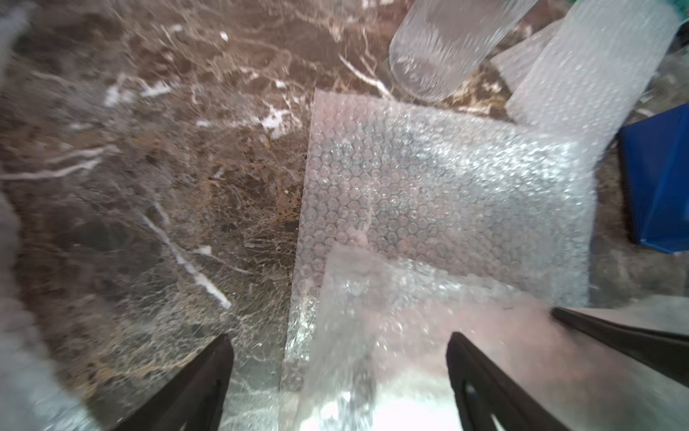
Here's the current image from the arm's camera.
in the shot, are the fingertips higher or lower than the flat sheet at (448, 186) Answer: The fingertips are lower in the shot.
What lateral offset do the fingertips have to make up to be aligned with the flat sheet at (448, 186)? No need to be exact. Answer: It comes to 11 centimeters to the right.
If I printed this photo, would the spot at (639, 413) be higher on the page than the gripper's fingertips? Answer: No.
